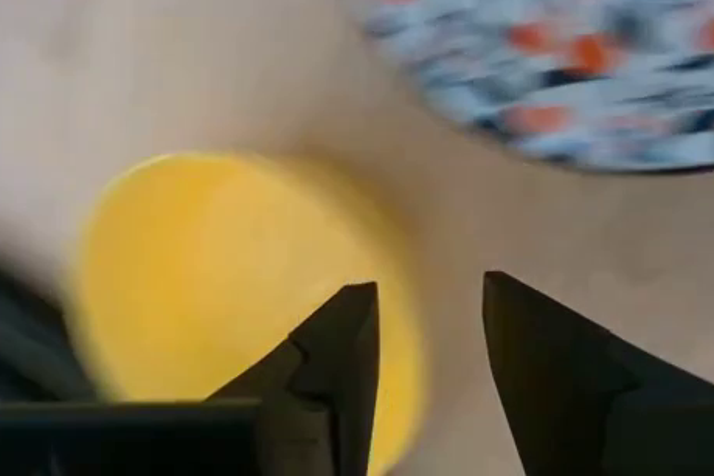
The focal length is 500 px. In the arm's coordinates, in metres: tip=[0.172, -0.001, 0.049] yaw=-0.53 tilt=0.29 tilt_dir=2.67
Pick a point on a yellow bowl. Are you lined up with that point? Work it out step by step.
Yellow bowl: pixel (227, 238)
Spot straight below the gripper: (469, 182)
Error right in the picture: about -0.097 m
Error up in the picture: about -0.031 m
Picture right, in the arm's axes = (cos(yaw), sin(yaw)) = (cos(-0.53), sin(-0.53)) = (0.863, -0.506)
Picture up, in the arm's axes = (-sin(yaw), cos(yaw)) = (0.506, 0.863)
Move = error right * picture right + error up * picture up = -0.097 * (0.863, -0.506) + (-0.031) * (0.506, 0.863) = (-0.099, 0.022) m
Target = tip + move = (0.172, -0.001) + (-0.099, 0.022) = (0.073, 0.021) m
Length of the move = sqrt((-0.099)^2 + 0.022^2) = 0.101 m
Lined up (within 0.02 m)? 0.101 >= 0.02, so no
